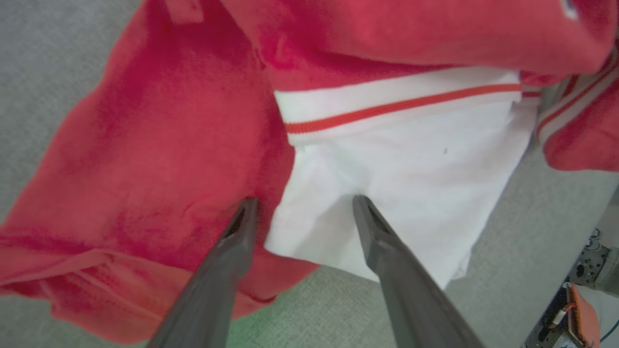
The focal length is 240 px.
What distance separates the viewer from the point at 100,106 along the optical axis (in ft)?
0.313

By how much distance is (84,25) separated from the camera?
0.361 ft

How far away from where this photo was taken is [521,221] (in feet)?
0.477

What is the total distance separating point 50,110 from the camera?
0.105 m

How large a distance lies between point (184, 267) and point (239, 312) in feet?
0.108

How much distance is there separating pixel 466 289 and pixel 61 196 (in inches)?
8.35

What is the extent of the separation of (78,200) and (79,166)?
0.57 inches

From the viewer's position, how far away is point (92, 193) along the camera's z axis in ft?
0.317

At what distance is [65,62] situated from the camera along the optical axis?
10.8 centimetres

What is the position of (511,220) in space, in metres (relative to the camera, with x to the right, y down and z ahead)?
(0.126, 0.032, 0.143)

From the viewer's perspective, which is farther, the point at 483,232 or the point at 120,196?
the point at 483,232

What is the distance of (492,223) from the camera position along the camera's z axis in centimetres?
13.9

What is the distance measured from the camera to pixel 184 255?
10.5 centimetres

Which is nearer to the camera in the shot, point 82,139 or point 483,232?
point 82,139

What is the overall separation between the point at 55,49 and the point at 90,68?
0.074 ft

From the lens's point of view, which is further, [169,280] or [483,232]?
[483,232]

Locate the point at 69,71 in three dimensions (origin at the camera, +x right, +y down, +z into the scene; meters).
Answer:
(-0.116, -0.047, 0.107)
